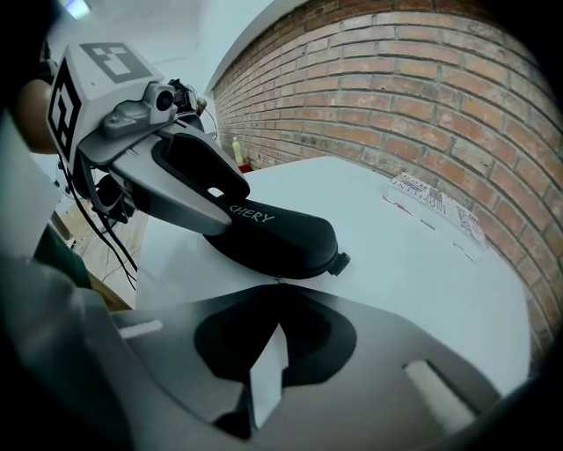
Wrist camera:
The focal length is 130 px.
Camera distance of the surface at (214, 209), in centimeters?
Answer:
8.9
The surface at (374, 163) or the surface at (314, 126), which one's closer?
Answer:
surface at (374, 163)
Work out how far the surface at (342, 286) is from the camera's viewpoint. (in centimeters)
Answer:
12.3
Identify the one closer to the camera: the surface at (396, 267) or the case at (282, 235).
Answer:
case at (282, 235)
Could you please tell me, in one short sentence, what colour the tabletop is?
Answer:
The tabletop is white.
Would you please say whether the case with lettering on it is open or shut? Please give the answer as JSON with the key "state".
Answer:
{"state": "shut"}
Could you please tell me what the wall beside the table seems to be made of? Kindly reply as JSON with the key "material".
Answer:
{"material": "brick"}
